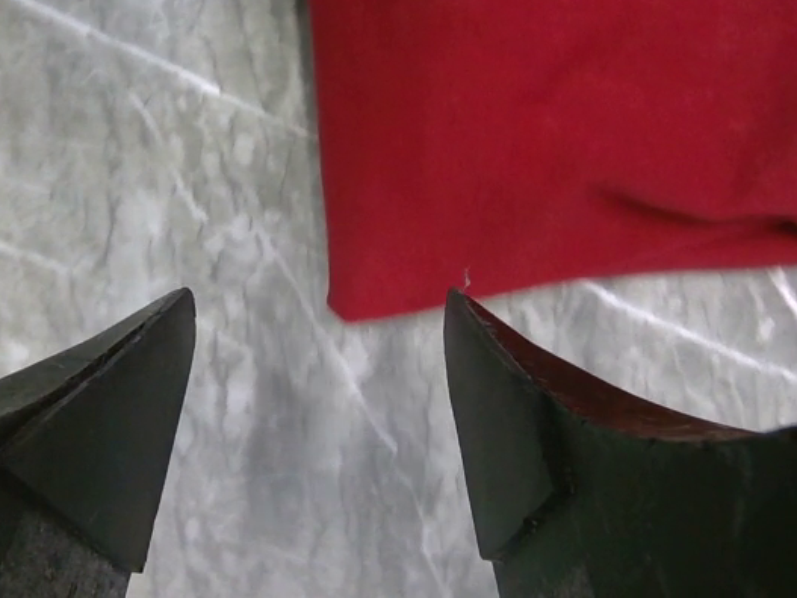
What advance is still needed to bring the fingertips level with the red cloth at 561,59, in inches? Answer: 2.6 in
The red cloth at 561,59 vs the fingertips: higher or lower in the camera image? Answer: higher
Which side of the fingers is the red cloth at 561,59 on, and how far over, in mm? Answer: right 69 mm
